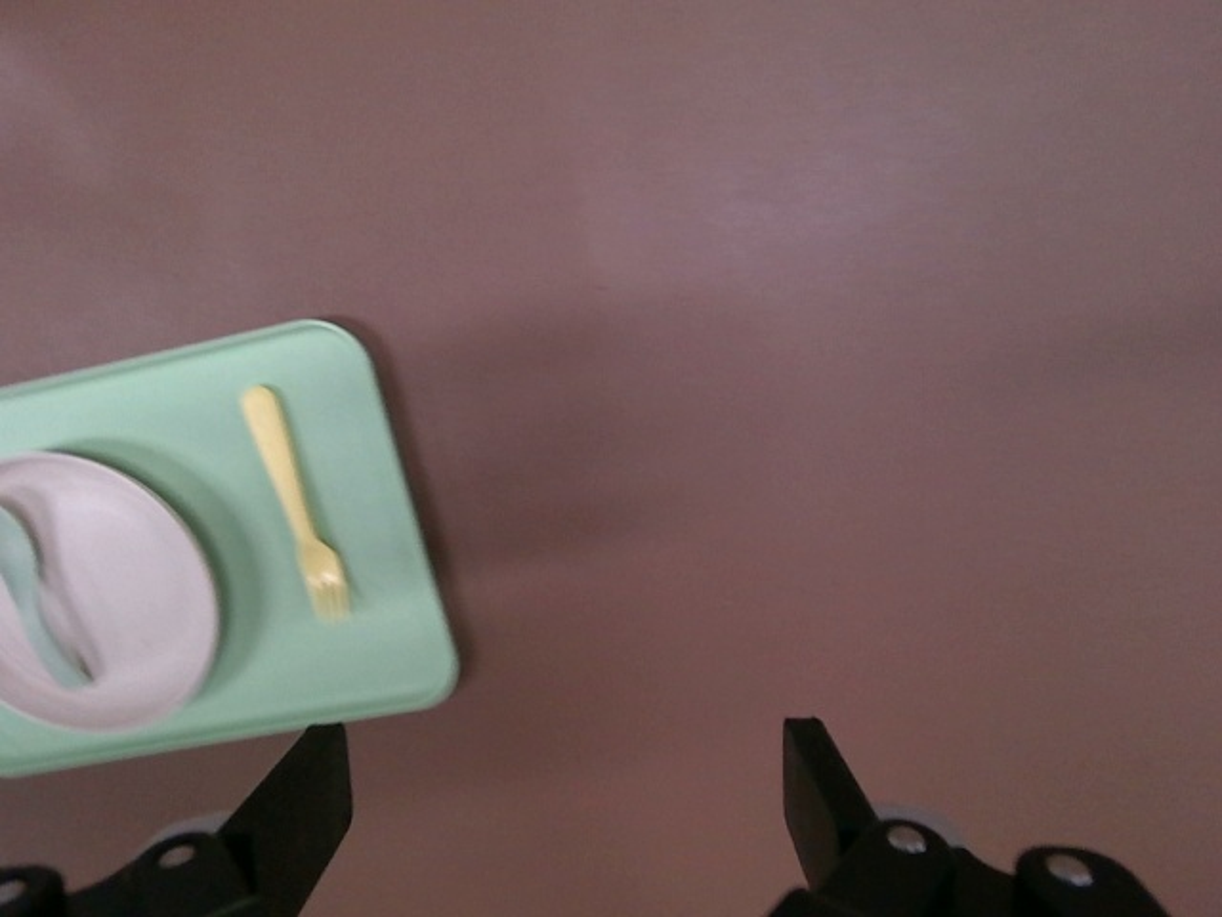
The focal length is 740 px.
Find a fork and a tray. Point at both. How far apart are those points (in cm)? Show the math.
Fork: pixel (319, 564), depth ~ 48.6 cm
Tray: pixel (159, 415), depth ~ 46.9 cm
Difference in the image plane ~ 13.7 cm
Depth difference = 48.6 - 46.9 = 1.7 cm
Distance = sqrt(difference in the image plane**2 + depth difference**2) = sqrt(13.7**2 + 1.7**2) = 13.8 cm
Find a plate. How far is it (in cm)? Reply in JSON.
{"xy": [128, 593], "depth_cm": 49.8}
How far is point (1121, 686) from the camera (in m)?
0.482
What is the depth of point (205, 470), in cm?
47.7
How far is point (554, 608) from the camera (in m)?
0.491
